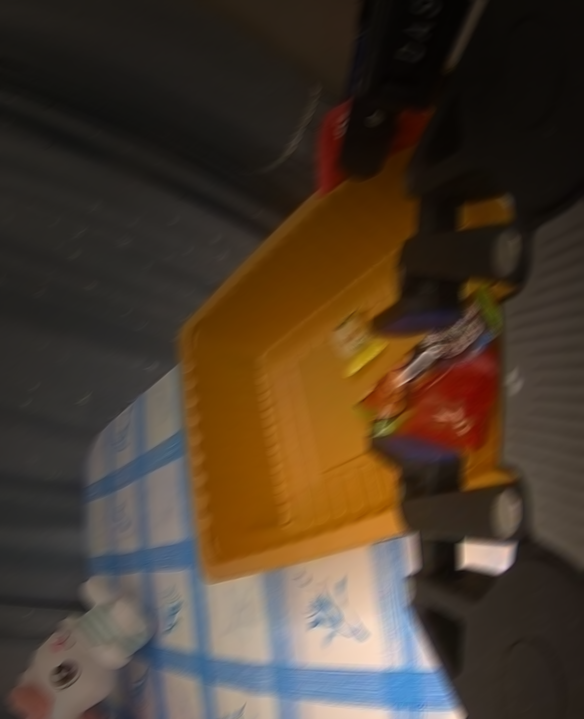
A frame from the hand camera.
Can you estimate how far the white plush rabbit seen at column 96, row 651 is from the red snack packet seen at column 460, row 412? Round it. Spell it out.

Forty-two centimetres

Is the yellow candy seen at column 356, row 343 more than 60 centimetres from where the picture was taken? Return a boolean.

False

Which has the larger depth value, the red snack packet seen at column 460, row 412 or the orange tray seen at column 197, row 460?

The orange tray

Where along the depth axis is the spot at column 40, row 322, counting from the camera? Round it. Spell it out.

Seventy-eight centimetres

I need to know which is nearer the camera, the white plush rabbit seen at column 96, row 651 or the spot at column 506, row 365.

The spot at column 506, row 365

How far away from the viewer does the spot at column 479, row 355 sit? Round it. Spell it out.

Twenty-two centimetres

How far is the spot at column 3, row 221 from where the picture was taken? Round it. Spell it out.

Seventy-nine centimetres

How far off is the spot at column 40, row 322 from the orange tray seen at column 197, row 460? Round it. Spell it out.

Sixty-four centimetres

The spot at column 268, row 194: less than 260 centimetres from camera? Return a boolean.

True

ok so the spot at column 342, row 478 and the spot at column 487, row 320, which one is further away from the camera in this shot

The spot at column 342, row 478

